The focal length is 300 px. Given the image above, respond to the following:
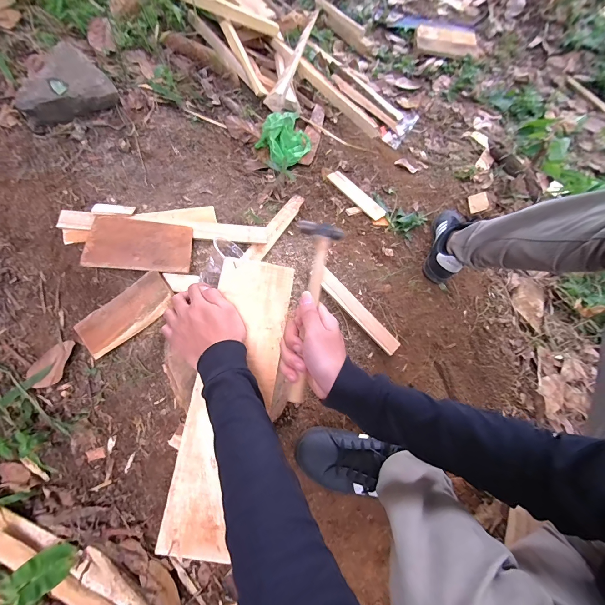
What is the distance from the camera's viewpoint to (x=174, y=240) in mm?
608

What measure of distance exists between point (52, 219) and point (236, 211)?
355mm

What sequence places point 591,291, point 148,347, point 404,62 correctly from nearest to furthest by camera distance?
point 148,347, point 591,291, point 404,62

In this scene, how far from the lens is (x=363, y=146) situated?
1.03 meters

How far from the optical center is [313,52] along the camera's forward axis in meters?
1.26

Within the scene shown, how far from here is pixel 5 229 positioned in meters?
0.58

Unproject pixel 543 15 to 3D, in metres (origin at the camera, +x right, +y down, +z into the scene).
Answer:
(1.333, -1.587, 1.681)

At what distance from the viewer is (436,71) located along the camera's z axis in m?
1.42

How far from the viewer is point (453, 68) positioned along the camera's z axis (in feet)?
4.75

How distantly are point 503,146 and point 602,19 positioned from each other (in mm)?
1451

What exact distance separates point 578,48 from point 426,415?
2376 millimetres

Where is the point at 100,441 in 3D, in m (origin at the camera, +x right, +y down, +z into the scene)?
(-0.399, 0.275, 0.601)

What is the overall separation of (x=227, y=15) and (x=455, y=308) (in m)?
1.17

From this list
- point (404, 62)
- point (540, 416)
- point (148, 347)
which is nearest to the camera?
point (148, 347)

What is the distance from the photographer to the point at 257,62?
3.605 ft

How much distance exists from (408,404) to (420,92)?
1.56 meters

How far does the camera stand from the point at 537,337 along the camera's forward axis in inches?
31.91

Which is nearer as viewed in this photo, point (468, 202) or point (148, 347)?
point (148, 347)

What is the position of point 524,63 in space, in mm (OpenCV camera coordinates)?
(1132, -1221, 1550)

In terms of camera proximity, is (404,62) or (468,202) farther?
(404,62)

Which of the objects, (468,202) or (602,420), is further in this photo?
(468,202)

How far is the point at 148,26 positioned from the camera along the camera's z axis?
2.619 ft

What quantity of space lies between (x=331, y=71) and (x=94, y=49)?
89.4 centimetres
